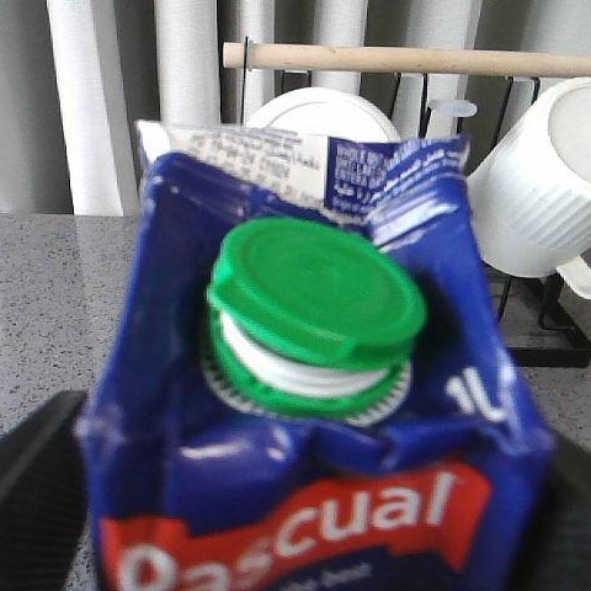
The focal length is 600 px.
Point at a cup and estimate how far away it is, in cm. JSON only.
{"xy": [585, 163], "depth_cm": 29.2}
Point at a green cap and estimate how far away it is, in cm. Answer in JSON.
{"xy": [309, 288], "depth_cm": 8.2}
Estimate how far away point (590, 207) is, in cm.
29.1
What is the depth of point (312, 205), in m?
0.107
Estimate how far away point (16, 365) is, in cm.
35.8
